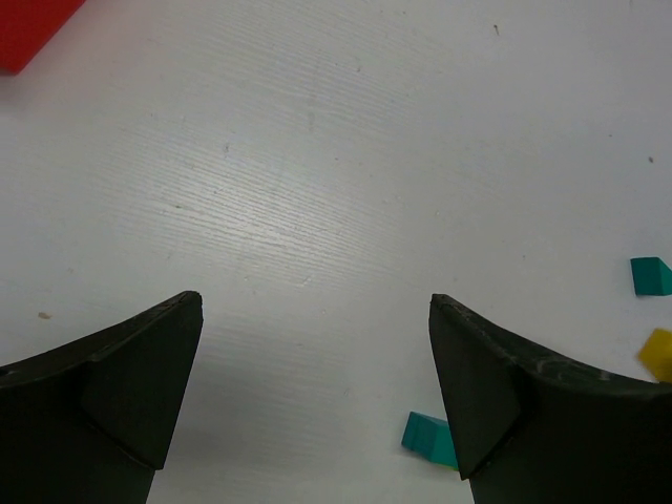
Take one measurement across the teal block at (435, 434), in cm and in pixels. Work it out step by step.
True size ≈ 2.8 cm
Edge pixels: (427, 460), (440, 419)
Size in pixels = √((440 - 427)² + (460 - 419)²) = 43 px
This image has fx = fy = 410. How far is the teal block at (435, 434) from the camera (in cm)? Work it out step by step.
Distance from the camera = focal length × true size / size in pixels = 410 × 2.8 / 43 = 26.7 cm
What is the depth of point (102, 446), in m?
0.087
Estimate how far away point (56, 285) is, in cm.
24.6
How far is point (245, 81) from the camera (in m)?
0.288
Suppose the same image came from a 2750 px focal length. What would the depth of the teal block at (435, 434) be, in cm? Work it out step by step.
Distance from the camera = focal length × true size / size in pixels = 2750 × 2.8 / 43 = 179.1 cm
